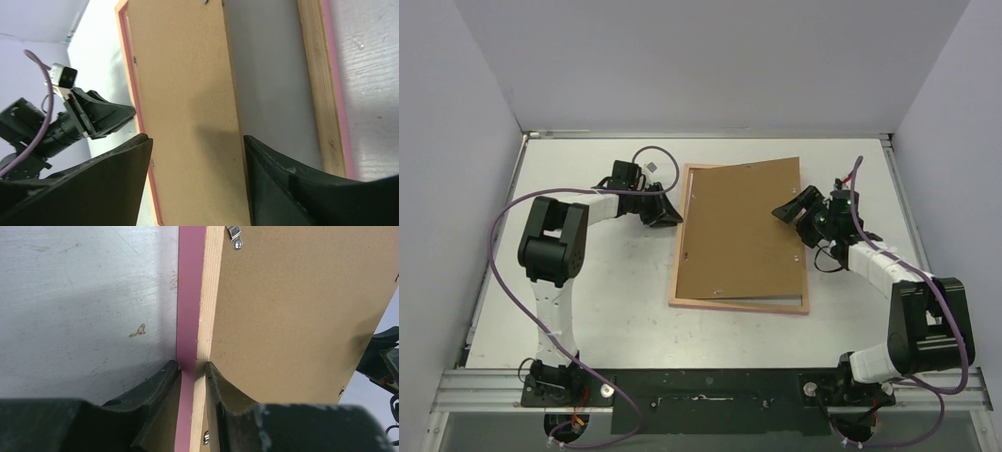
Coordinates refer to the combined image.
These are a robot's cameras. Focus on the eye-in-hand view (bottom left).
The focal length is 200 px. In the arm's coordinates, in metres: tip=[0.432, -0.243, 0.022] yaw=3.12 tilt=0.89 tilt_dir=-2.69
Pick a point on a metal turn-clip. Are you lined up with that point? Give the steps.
Metal turn-clip: pixel (233, 236)
Where the gripper would land if lowered vertically: (191, 364)
Error right in the image ≈ 0.035 m
Error up in the image ≈ 0.083 m
Image right, in the arm's axes = (cos(yaw), sin(yaw)) = (cos(3.12), sin(3.12)) = (-1.000, 0.022)
Image up, in the arm's axes = (-sin(yaw), cos(yaw)) = (-0.022, -1.000)
Move = error right × image right + error up × image up = 0.035 × (-1.000, 0.022) + 0.083 × (-0.022, -1.000) = (-0.037, -0.082) m
Goal = tip + move = (0.432, -0.243) + (-0.037, -0.082) = (0.395, -0.325) m
Distance to move = √((-0.037)² + (-0.082)²) = 0.090 m
Lined up (within 0.02 m)? 0.090 ≥ 0.02, so no
